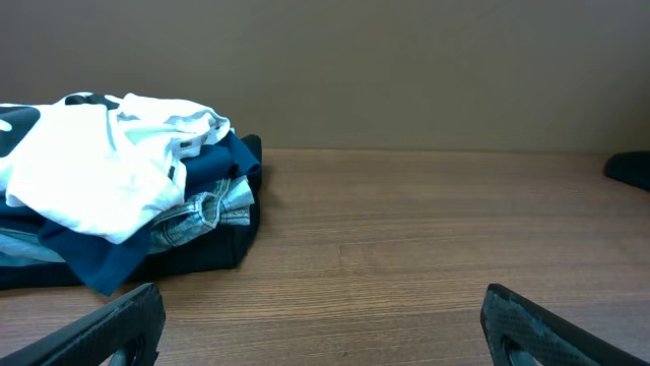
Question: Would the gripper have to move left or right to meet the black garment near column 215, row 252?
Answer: left

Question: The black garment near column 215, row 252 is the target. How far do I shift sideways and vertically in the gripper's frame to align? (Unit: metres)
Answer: 0.110 metres left, 0.136 metres down

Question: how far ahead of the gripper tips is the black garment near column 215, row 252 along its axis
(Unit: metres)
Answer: about 0.197 metres

